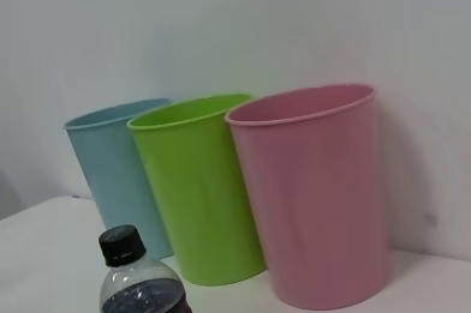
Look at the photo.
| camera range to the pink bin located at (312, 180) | 46.9 centimetres |
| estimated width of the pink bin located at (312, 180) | 14.4 centimetres |
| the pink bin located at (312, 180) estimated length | 26.4 centimetres |
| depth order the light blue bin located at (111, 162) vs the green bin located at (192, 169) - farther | the light blue bin |
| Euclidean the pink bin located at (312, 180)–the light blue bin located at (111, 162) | 33.6 centimetres |
